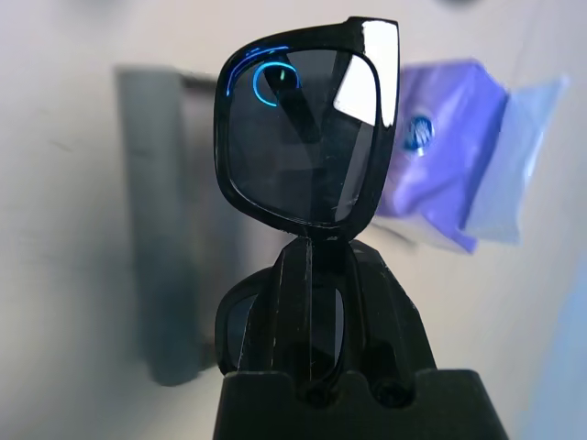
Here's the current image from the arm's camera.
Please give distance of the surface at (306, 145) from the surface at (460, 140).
approx. 0.174 meters

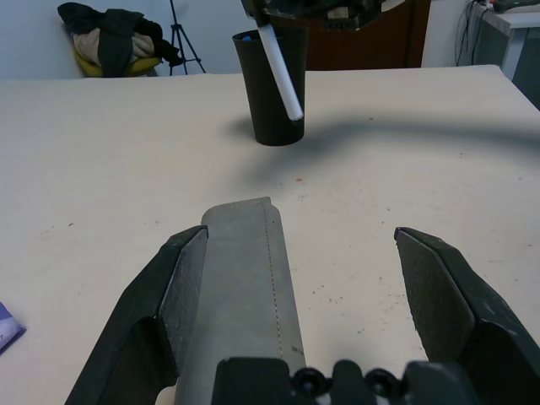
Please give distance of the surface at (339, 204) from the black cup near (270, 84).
approx. 0.147 meters

